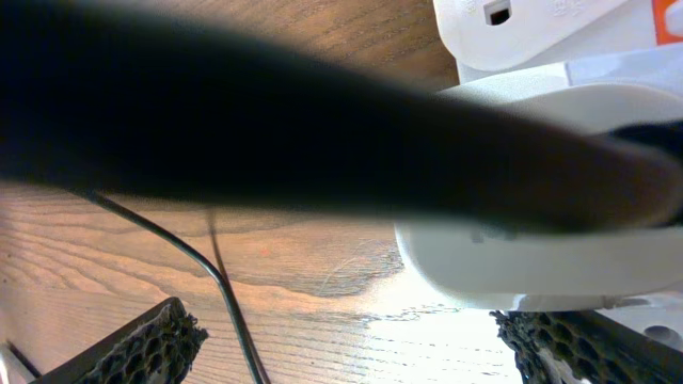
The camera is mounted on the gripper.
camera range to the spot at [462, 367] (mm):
136
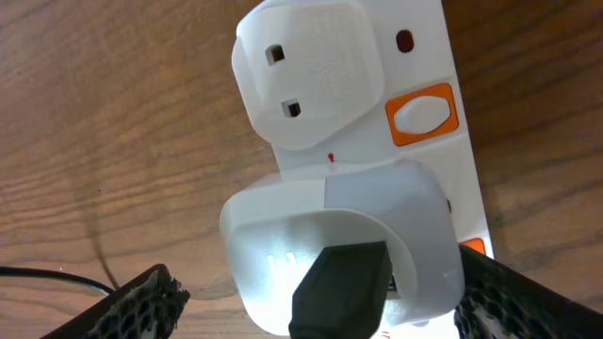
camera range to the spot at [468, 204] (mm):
102
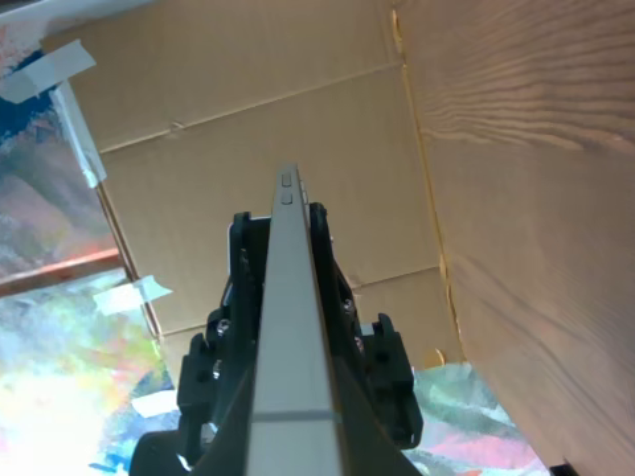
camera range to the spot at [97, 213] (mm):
802
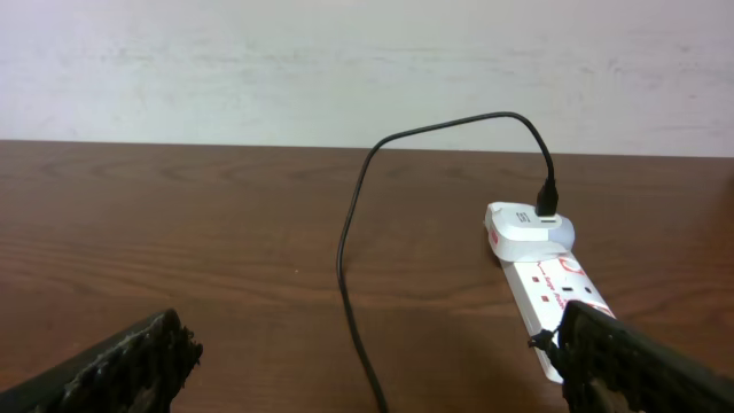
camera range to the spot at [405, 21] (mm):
526
